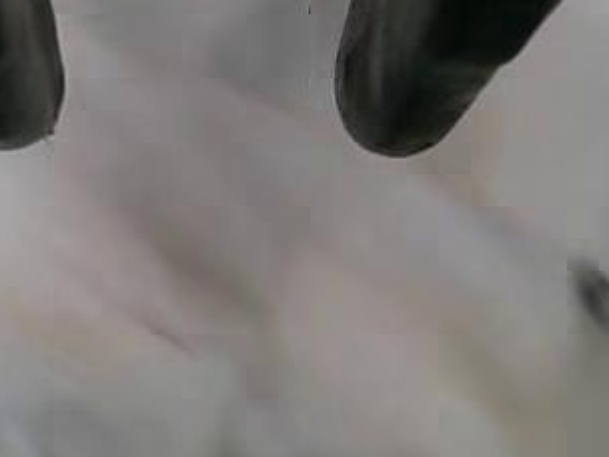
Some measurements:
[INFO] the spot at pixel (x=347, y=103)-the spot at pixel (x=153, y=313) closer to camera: spot at pixel (x=347, y=103)
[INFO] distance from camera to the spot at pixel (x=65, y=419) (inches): 23.5
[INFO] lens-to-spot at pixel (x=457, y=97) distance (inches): 3.6
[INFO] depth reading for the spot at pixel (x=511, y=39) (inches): 3.4
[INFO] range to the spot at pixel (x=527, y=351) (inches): 30.2
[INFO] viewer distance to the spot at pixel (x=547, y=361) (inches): 30.5
